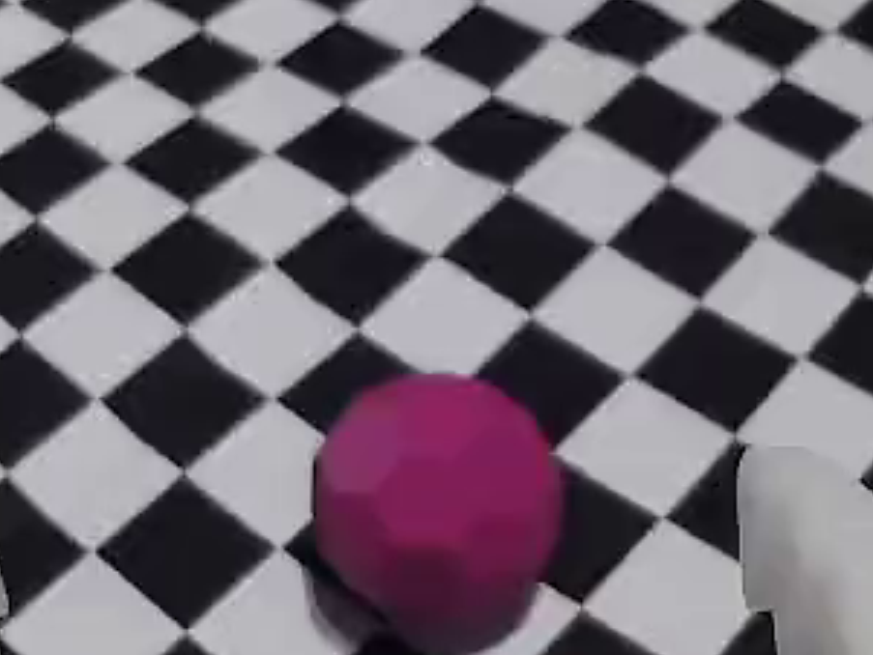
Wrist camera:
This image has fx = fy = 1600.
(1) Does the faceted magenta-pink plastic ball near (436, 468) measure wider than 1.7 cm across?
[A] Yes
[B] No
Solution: [A]
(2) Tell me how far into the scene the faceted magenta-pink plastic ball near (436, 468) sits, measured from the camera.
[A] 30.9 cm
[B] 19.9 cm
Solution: [B]
